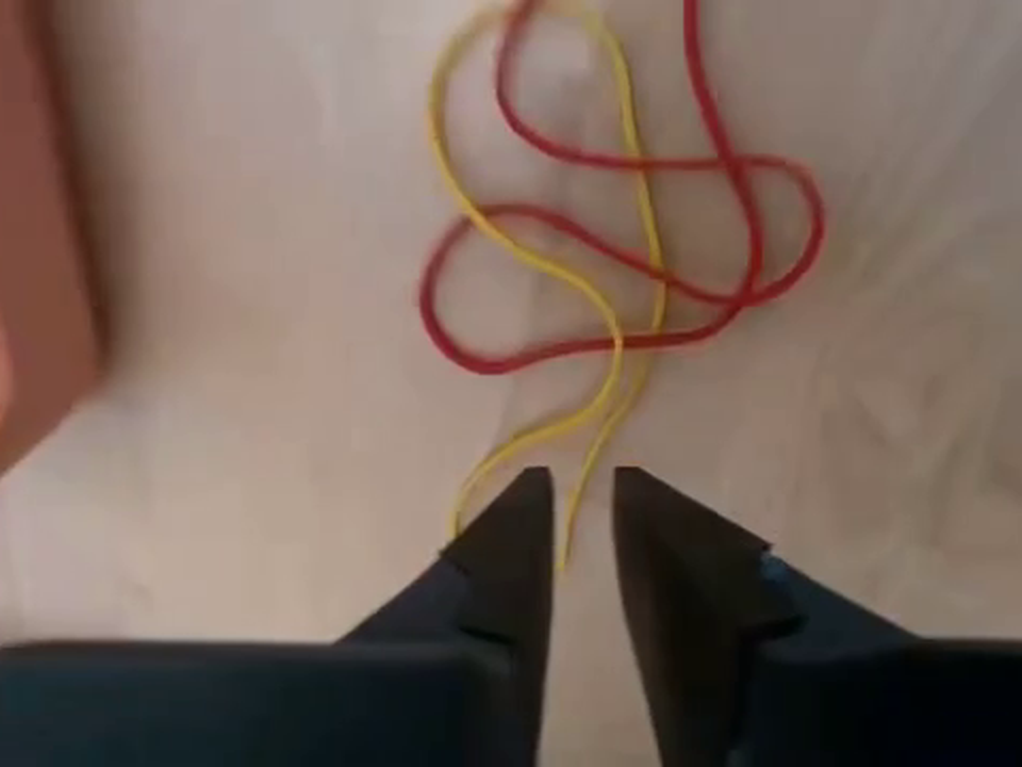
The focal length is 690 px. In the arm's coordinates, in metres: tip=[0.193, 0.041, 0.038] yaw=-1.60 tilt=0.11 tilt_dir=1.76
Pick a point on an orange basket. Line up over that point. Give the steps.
Orange basket: pixel (18, 371)
Going straight down, the gripper lands at: (588, 398)
Gap right in the image: about -0.109 m
Gap up in the image: about 0.014 m
Image right, in the arm's axes = (cos(yaw), sin(yaw)) = (cos(-1.60), sin(-1.60)) = (-0.029, -1.000)
Image up, in the arm's axes = (-sin(yaw), cos(yaw)) = (1.000, -0.029)
Move = gap right * image right + gap up * image up = -0.109 * (-0.029, -1.000) + 0.014 * (1.000, -0.029) = (0.017, 0.109) m
Goal = tip + move = (0.193, 0.041) + (0.017, 0.109) = (0.210, 0.150) m
Distance to move = sqrt(0.017^2 + 0.109^2) = 0.110 m
Already lined up (within 0.02 m)? 0.110 >= 0.02, so no
